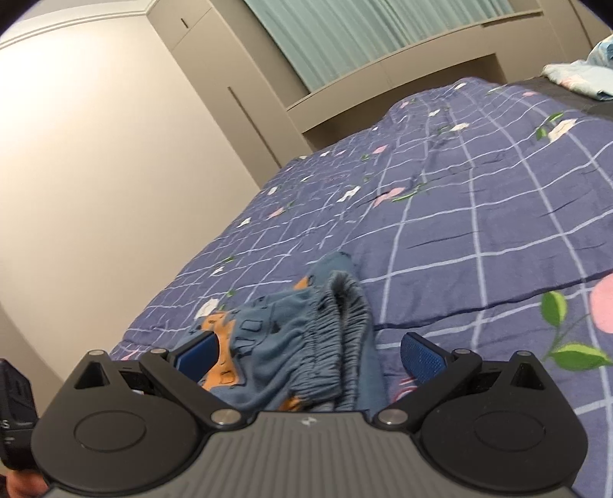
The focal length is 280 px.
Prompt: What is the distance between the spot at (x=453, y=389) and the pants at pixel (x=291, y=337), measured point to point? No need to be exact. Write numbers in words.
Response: eleven centimetres

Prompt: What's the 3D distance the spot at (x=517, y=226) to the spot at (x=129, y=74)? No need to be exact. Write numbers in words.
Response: two hundred twenty-one centimetres

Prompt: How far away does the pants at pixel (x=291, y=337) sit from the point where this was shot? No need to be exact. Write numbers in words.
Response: sixteen centimetres

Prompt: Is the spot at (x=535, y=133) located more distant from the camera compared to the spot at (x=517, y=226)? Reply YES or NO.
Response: YES

